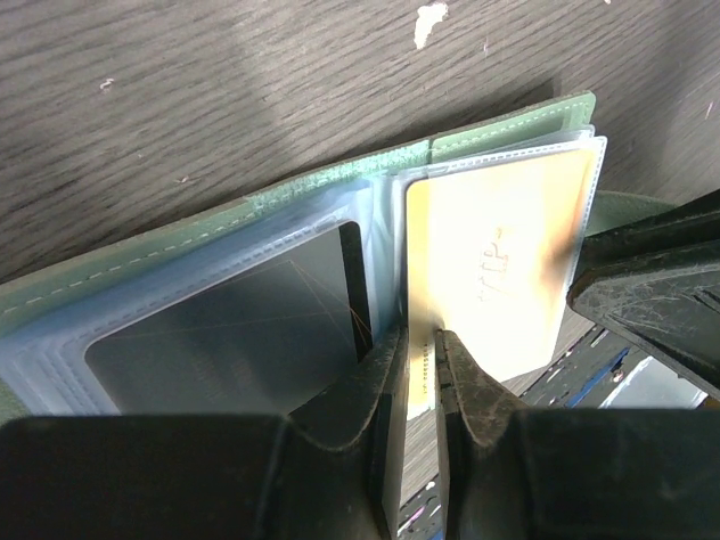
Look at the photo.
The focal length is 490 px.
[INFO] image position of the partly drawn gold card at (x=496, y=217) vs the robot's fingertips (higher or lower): Higher.
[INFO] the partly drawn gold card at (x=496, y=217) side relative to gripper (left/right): Right.
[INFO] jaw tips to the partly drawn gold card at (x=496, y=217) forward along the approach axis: 1.9 cm.
